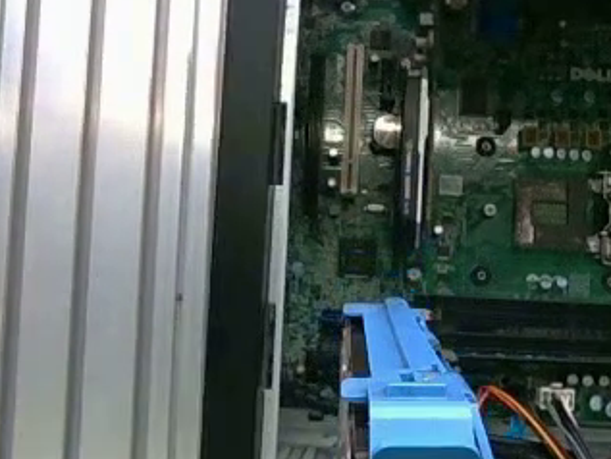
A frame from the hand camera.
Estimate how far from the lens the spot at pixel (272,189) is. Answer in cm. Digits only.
29.1
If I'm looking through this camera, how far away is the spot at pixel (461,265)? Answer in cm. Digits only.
43.3
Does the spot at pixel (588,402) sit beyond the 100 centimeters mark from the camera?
no
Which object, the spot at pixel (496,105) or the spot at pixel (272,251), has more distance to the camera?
spot at pixel (496,105)
